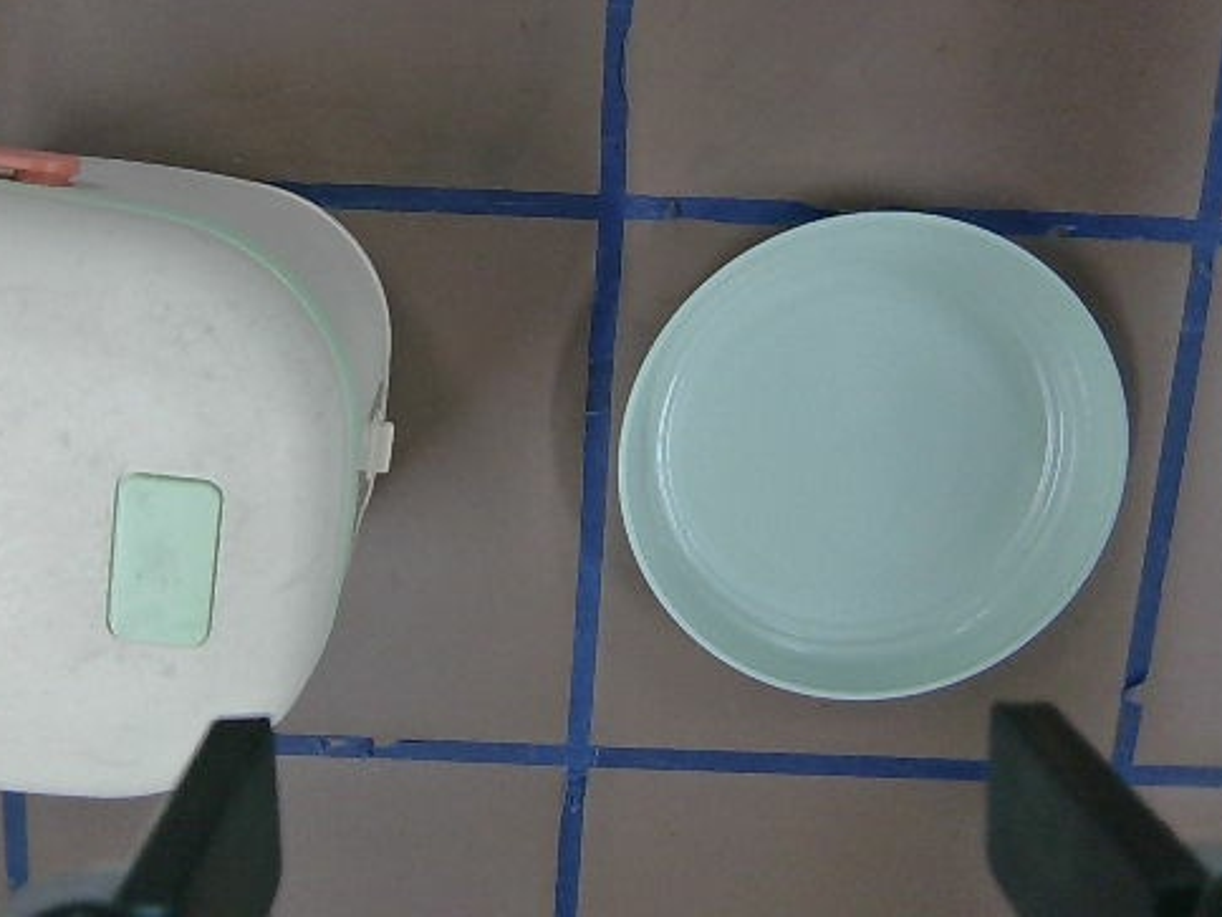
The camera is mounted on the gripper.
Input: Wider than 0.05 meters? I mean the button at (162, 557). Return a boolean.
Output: false
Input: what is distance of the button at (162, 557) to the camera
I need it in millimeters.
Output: 299 millimeters
